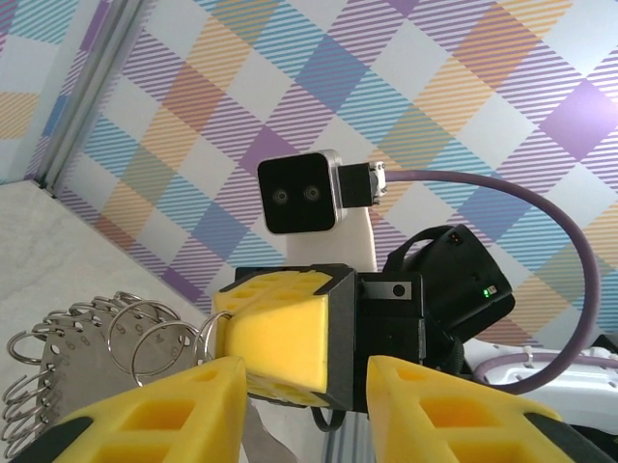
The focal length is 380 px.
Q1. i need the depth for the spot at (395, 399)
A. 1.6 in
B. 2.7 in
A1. B.

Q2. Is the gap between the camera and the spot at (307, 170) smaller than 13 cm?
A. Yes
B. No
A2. B.

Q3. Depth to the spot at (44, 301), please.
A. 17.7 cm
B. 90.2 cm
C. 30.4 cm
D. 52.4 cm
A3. D.

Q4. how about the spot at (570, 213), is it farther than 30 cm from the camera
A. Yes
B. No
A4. A.

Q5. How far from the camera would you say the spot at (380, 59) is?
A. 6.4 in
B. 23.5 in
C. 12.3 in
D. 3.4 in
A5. B.

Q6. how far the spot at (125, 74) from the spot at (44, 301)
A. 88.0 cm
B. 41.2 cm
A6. B.

